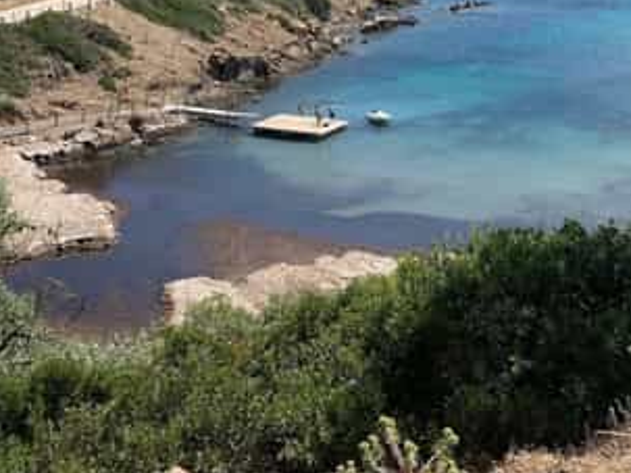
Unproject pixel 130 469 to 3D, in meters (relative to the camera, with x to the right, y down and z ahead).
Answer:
(-1.31, 1.62, 6.92)

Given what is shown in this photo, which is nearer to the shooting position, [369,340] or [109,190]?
[369,340]

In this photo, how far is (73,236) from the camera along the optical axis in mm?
25320

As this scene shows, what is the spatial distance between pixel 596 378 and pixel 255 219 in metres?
21.7

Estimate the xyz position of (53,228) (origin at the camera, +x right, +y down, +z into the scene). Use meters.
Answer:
(-6.99, -0.25, 25.46)

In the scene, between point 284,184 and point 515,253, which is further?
point 284,184

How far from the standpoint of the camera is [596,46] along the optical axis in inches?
2328

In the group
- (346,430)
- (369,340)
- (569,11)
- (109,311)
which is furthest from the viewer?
(569,11)

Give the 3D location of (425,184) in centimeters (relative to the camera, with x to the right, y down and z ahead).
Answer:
(365, -176, 3174)

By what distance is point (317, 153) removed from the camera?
34878 millimetres

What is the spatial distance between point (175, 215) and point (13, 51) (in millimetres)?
14218

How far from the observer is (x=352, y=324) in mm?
8484

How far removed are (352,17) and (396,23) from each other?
3.89 meters

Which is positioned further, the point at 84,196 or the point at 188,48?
the point at 188,48

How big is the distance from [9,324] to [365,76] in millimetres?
37936

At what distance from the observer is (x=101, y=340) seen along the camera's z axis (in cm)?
1905

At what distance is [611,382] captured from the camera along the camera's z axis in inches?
275

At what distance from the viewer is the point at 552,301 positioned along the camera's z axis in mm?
7909

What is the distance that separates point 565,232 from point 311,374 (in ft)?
9.66

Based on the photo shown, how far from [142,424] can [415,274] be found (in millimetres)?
2874

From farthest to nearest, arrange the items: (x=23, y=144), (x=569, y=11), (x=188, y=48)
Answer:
(x=569, y=11), (x=188, y=48), (x=23, y=144)

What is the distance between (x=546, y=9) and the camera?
2990 inches

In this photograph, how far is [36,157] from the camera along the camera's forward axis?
32150 millimetres
